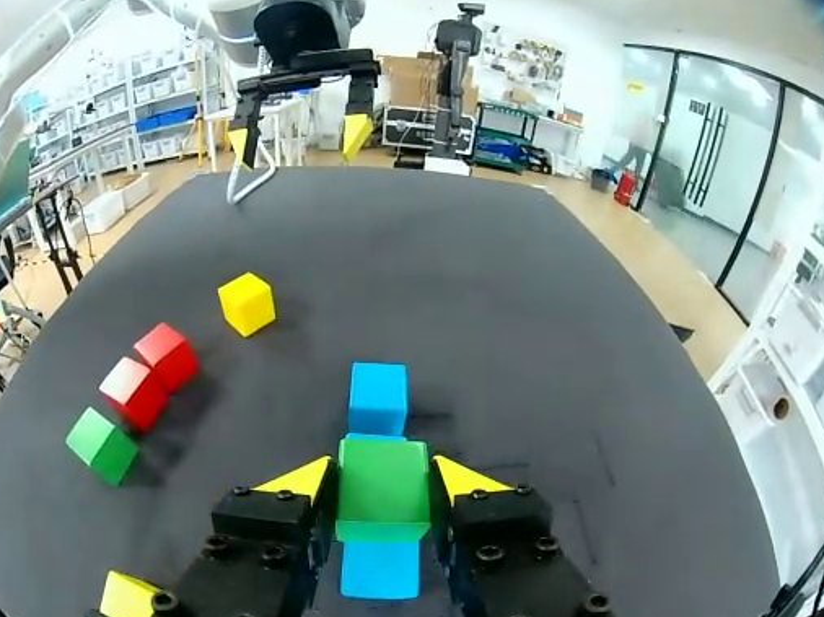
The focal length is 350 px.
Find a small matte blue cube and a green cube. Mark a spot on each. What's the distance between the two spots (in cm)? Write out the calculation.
Small matte blue cube: at (378, 401), depth ≈ 17.3 cm
Green cube: at (381, 503), depth ≈ 9.8 cm
Difference across the image ≈ 1.9 cm
Depth difference = 17.3 - 9.8 = 7.5 cm
Distance = √(difference across the image² + depth difference²) = √(1.9² + 7.5²) = 7.7 cm
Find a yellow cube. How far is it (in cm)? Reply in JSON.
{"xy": [248, 306], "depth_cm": 22.8}
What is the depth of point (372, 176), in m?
0.509
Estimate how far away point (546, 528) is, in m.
0.068
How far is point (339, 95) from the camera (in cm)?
319.6
